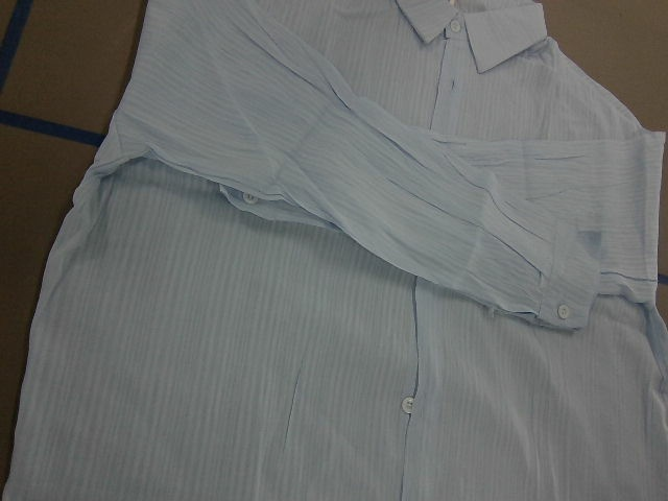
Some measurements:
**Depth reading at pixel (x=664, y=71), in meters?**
Depth: 0.589 m.

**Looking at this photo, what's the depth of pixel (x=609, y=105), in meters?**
About 0.537 m from the camera.

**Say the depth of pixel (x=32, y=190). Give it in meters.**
It's about 0.324 m away.

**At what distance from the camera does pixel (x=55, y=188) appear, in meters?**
It's 0.329 m away.

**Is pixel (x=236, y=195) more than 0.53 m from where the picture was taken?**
No

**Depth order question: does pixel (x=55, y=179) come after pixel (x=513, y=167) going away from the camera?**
No

